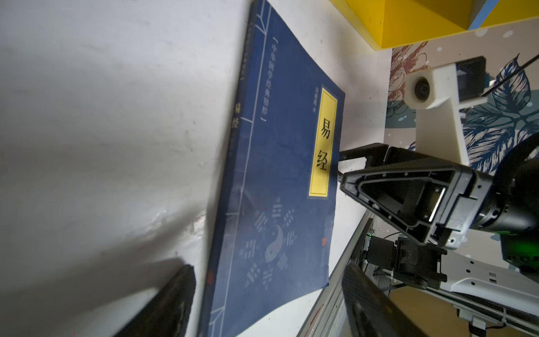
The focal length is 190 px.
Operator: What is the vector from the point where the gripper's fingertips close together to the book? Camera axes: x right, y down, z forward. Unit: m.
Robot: (0.006, -0.022, 0.039)
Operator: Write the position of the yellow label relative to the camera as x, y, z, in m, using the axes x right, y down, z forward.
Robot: (0.048, 0.020, 0.180)
